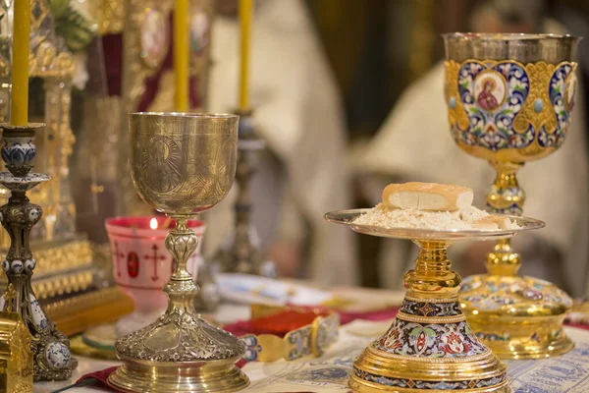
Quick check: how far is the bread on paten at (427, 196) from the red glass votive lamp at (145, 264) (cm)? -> approximately 28 centimetres
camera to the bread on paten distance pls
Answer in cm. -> approximately 145 centimetres
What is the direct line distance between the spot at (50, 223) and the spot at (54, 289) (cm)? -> approximately 6 centimetres
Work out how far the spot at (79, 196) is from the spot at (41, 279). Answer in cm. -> approximately 12 centimetres
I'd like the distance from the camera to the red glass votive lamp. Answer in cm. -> approximately 159 centimetres
